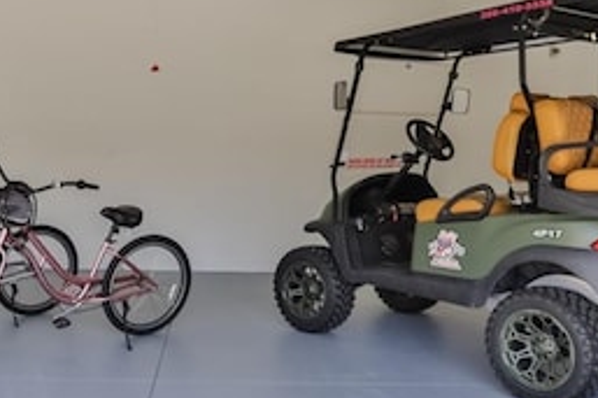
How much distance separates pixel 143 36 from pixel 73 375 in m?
3.79

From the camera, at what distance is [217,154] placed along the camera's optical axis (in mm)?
6418

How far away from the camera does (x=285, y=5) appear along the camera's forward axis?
21.0 ft

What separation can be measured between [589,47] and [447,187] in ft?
5.60

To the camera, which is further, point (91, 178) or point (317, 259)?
point (91, 178)

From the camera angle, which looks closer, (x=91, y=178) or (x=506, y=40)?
(x=506, y=40)

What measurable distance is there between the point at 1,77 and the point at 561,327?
203 inches

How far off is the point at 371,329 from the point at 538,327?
1457mm

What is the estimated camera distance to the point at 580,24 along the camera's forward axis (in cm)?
393

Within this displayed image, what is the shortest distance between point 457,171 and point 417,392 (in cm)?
347

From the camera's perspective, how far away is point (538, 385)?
3348 mm

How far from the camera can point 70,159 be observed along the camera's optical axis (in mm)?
6227

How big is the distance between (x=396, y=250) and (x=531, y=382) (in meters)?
1.41

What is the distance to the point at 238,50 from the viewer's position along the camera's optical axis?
6.38 m

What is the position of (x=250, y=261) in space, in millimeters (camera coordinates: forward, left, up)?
(6526, 499, -604)

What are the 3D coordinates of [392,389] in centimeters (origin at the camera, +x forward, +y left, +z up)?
(347, -44, -95)

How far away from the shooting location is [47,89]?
20.2ft

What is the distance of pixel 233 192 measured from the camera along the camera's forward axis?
646 centimetres

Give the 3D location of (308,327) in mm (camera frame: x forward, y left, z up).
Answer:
(4446, -37, -829)

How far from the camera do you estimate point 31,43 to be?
20.0 feet
